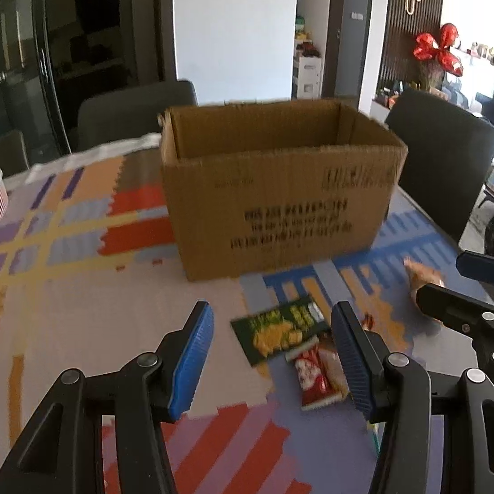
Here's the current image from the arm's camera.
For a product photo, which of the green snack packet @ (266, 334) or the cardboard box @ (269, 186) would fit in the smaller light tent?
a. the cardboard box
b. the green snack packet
b.
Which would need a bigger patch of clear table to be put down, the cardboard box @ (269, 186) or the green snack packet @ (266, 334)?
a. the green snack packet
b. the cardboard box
b.
